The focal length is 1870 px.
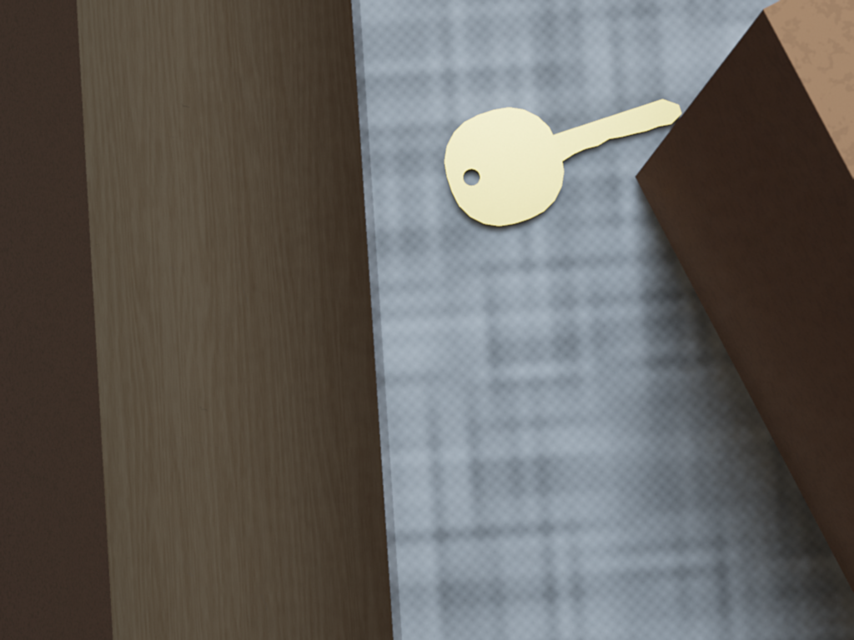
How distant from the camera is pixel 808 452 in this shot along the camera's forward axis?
1.272 feet

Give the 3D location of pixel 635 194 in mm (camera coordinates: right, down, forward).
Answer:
(47, -29, 426)

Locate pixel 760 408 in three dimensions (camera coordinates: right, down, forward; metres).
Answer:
(0.074, 0.020, 0.418)

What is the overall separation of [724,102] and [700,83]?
124 millimetres

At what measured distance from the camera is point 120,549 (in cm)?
115.9

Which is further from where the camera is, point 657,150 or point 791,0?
point 657,150

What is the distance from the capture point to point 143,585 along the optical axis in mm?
1158

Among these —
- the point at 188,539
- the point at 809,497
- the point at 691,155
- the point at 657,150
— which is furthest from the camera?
the point at 188,539

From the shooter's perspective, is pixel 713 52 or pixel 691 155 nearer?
pixel 691 155

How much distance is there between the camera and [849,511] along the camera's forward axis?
37.7 centimetres

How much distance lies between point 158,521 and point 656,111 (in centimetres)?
78.7

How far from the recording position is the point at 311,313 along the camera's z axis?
1.17m

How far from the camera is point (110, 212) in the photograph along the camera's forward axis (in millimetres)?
1171

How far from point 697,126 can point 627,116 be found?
3.54 inches

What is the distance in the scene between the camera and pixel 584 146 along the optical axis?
1.388 ft

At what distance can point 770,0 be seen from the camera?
428mm

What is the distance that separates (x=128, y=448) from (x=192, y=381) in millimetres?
57

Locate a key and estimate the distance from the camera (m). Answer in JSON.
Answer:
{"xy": [529, 158], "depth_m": 0.423}
